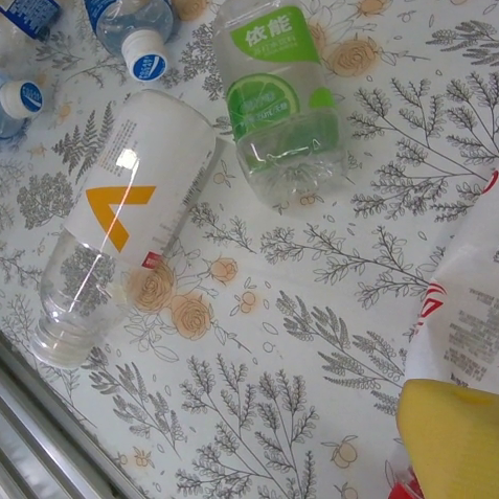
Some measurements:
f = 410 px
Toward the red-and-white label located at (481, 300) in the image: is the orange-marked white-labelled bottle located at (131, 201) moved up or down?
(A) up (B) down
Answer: (B) down
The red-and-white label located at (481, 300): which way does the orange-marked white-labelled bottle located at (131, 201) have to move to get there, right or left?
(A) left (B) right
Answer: (B) right
